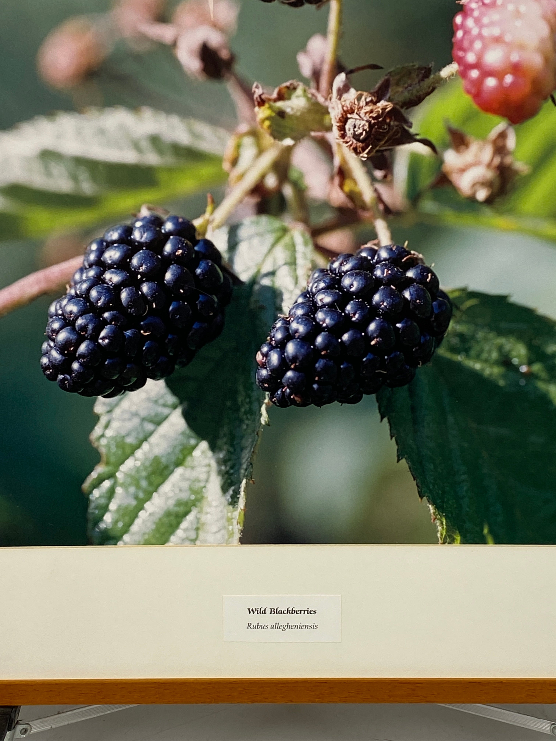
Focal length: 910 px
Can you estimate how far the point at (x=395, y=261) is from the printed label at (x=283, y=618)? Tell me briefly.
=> Straight line: 9.4 inches.
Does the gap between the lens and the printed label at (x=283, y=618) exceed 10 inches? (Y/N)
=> Y
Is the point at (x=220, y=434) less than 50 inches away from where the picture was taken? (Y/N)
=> Y
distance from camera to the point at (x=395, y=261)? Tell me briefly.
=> Maybe 20.5 inches.
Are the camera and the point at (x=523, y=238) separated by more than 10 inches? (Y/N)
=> Y
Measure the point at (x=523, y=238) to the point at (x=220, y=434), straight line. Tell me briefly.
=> About 9.5 inches, straight-line.
